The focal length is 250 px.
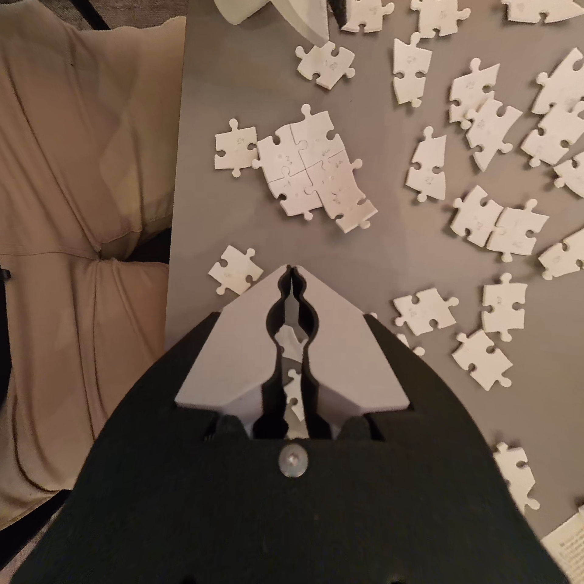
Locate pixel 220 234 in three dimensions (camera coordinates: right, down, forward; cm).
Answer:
(-5.0, -4.1, 17.3)

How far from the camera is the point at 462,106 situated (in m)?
0.16

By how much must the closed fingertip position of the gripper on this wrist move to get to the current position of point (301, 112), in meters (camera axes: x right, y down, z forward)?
(0.006, -0.108, 0.016)

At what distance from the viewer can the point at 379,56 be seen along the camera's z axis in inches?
6.43

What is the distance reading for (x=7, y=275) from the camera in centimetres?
19.5

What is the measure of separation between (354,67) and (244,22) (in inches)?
3.29

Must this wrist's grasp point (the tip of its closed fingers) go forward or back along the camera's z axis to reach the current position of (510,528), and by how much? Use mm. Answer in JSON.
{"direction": "back", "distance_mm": 108}

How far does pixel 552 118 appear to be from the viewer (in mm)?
152

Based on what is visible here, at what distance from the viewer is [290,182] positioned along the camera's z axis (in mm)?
166

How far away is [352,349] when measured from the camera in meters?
0.08

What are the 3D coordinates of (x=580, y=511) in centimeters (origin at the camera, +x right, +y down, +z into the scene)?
(17.9, 13.6, 15.2)

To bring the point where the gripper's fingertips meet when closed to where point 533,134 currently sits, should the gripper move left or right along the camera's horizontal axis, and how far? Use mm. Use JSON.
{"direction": "right", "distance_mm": 150}

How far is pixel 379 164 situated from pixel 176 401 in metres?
0.18

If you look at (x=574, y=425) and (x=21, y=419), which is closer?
(x=574, y=425)

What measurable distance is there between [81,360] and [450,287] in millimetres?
307

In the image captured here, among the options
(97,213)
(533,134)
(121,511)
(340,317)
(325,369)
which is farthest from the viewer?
(97,213)

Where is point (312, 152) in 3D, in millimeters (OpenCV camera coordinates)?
(14, -94, 164)

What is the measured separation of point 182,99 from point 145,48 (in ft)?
0.49

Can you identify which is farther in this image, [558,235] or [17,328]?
[17,328]

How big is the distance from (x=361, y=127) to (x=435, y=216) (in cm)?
7.7

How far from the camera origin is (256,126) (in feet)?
0.56

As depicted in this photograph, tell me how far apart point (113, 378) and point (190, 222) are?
164 mm

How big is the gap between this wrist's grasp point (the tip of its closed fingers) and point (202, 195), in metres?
0.09

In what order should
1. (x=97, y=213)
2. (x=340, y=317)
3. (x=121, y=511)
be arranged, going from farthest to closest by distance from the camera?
(x=97, y=213) → (x=340, y=317) → (x=121, y=511)

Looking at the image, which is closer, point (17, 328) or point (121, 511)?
point (121, 511)

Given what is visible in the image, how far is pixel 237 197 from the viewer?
17.2 cm

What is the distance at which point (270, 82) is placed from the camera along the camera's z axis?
0.17m
